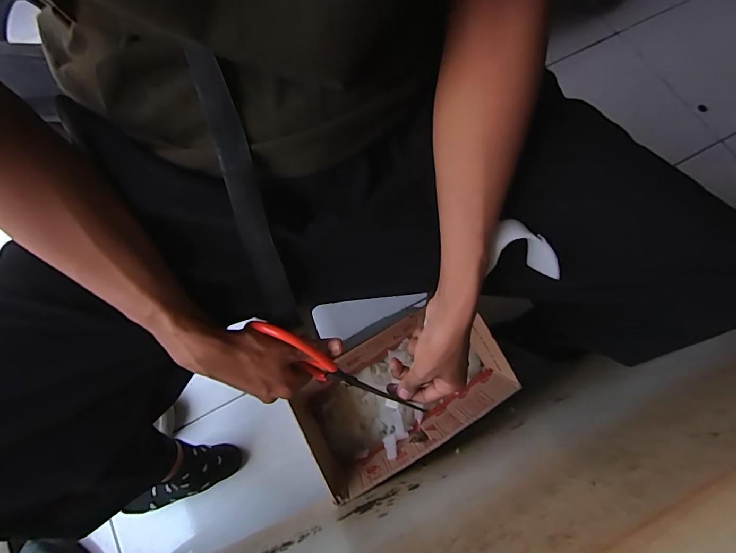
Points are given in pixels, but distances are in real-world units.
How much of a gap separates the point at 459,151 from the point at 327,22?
5.22 inches

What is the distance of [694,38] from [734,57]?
11.0cm

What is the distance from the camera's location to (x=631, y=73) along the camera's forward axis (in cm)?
106.3

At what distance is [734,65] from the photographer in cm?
103.5

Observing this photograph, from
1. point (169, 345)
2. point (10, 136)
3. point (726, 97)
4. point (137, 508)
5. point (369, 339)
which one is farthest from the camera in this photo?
point (726, 97)

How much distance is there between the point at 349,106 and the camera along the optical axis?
29.0cm

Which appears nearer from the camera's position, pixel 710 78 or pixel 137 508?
pixel 137 508

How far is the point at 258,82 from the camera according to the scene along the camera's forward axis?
0.870 ft

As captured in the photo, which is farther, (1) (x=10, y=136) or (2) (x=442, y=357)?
(2) (x=442, y=357)

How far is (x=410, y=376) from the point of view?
0.406m

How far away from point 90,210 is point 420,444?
478 mm

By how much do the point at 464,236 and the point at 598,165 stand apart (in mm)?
181

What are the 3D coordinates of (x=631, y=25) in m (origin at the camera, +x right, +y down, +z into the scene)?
(0.716, -0.680, 1.069)

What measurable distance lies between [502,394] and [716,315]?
0.909 feet

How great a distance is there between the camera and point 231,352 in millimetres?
348

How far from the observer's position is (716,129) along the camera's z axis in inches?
37.86

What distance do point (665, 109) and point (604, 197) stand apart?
0.889 meters

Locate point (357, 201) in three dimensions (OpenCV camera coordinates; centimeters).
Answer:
(-0.9, -6.3, 33.2)

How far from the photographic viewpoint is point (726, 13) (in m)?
1.089

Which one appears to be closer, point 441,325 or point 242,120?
point 242,120

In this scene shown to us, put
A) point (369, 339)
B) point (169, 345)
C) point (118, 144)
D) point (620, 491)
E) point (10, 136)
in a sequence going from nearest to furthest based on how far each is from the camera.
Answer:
point (620, 491) → point (10, 136) → point (118, 144) → point (169, 345) → point (369, 339)

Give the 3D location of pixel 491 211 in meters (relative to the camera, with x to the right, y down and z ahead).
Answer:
(0.098, -0.051, 0.310)

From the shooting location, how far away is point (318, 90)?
0.896ft
